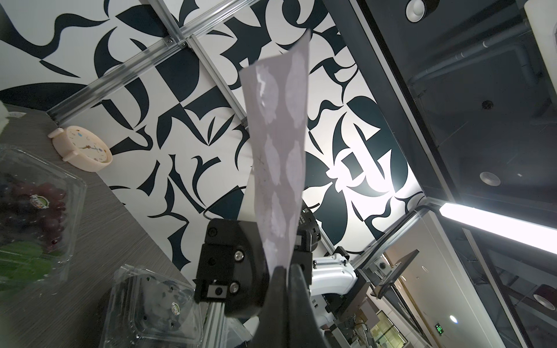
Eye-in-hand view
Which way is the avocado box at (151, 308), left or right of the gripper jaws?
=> left
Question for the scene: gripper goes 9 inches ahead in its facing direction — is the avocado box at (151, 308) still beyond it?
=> no
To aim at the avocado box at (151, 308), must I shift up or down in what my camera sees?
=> down
